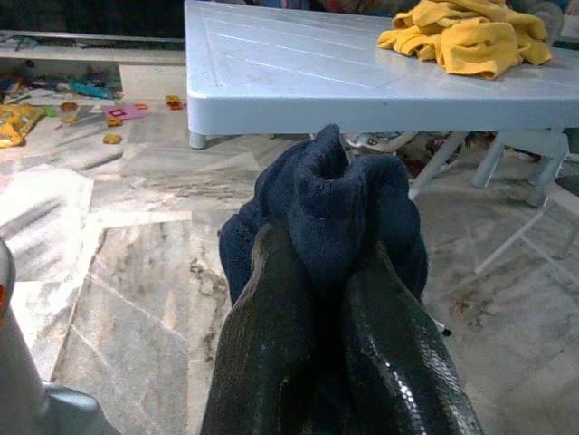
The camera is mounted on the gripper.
Determine whether point x=489, y=300 or point x=266, y=227 is closer to the camera.
=> Point x=266, y=227 is closest.
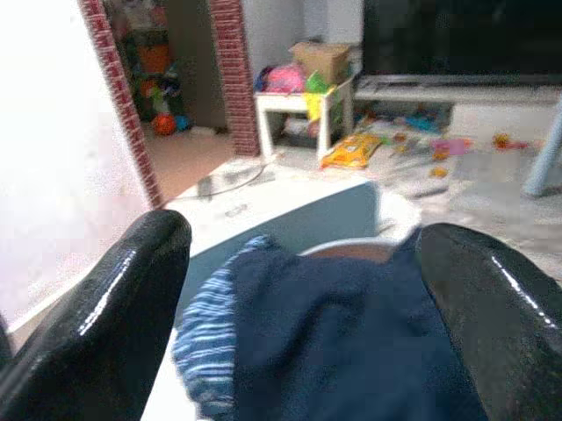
Determine whether point x=126, y=164 or point x=75, y=46 is closer to the camera.
=> Point x=75, y=46 is closest.
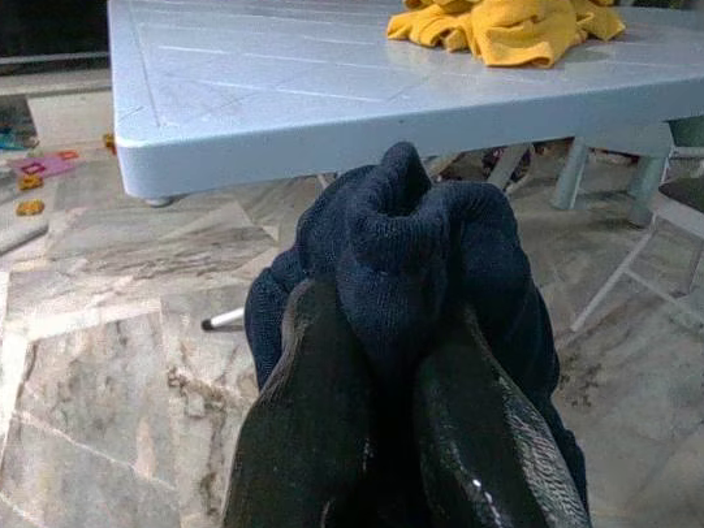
Determine whether point x=268, y=277 or point x=186, y=282 is closer to the camera.
=> Point x=268, y=277 is closest.
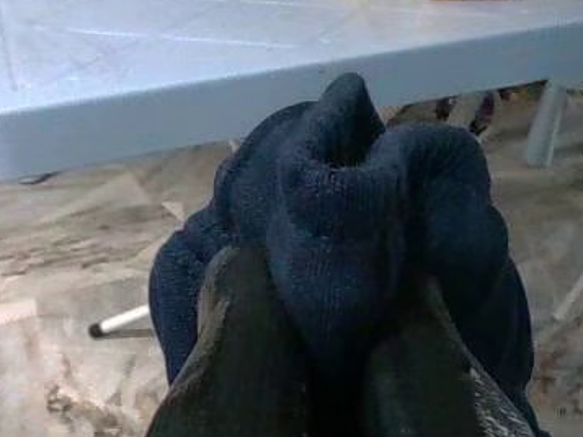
Determine whether point x=51, y=313 or point x=417, y=134 is closer to the camera.
=> Point x=417, y=134 is closest.
